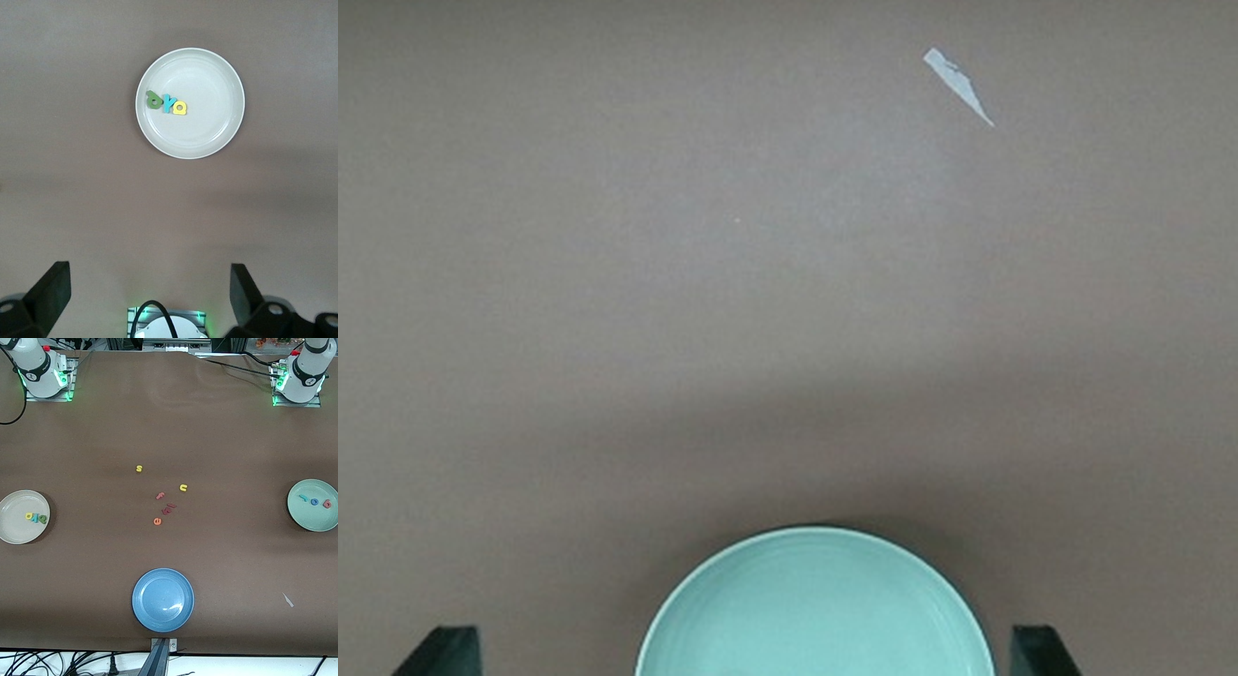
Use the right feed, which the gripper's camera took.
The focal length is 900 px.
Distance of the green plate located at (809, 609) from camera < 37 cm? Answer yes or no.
No

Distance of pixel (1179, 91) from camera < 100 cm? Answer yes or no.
Yes

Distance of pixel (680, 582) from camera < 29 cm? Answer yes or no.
No

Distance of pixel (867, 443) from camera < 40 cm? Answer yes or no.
No

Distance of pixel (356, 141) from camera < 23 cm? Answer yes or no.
No

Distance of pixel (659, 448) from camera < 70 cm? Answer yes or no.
Yes

